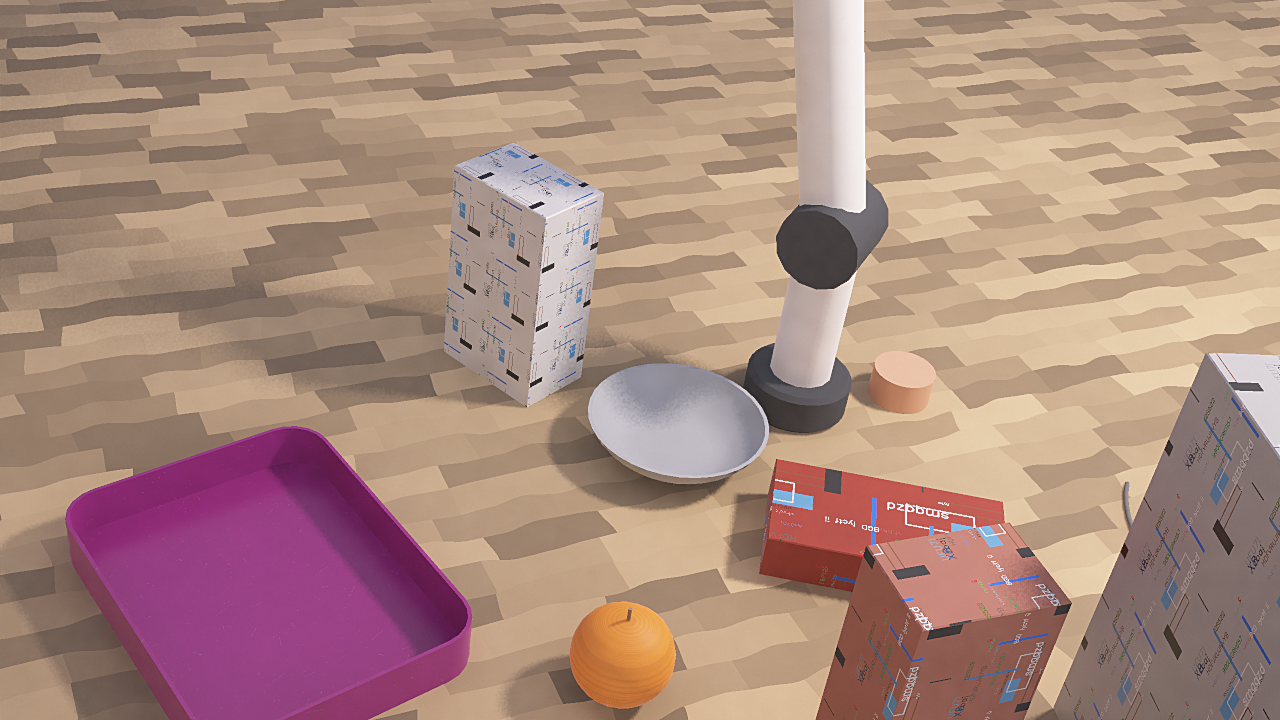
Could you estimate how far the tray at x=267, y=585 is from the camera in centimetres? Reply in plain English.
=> 98.1 cm or so.
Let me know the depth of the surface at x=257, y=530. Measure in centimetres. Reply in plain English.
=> Roughly 102.1 cm from the viewpoint.
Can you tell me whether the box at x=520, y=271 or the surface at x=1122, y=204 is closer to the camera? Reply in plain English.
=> That would be the box at x=520, y=271.
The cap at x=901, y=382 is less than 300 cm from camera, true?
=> yes
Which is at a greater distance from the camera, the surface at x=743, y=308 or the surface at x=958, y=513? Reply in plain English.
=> The surface at x=743, y=308 is the farther one.
